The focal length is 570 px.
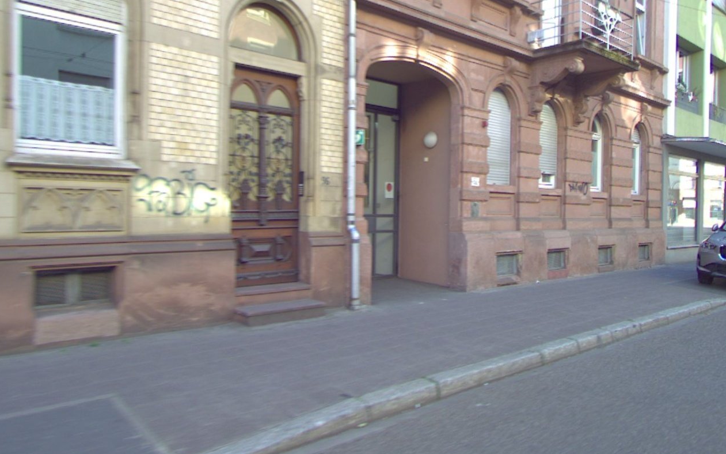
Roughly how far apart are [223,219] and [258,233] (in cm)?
72

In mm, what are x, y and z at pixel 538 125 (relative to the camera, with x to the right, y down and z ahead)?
(3514, -1969, 11608)

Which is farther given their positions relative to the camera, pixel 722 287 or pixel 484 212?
pixel 722 287

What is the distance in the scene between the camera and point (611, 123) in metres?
14.5

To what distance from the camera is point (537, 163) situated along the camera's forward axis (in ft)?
38.3

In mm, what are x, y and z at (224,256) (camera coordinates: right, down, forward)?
(-1654, 341, 6757)

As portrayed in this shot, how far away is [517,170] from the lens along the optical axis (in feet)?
37.2

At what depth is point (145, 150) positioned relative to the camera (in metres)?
6.17

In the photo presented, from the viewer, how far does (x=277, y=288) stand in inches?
288

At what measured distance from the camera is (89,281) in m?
5.96

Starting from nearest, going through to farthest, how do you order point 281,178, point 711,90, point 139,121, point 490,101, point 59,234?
point 59,234, point 139,121, point 281,178, point 490,101, point 711,90

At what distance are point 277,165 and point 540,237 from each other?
612 cm

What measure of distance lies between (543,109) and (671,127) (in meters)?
6.07

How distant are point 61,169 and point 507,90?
834cm

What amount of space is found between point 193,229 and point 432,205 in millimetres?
5268

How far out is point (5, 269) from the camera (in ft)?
17.1

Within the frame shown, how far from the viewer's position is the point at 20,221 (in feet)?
17.7

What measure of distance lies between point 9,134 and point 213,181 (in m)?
2.18

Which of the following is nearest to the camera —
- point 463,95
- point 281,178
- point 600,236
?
point 281,178

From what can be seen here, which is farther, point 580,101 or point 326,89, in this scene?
point 580,101

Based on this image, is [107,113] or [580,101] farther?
[580,101]

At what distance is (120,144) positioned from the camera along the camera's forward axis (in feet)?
20.4

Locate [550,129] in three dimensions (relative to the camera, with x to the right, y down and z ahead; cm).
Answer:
(401, -202, 1242)
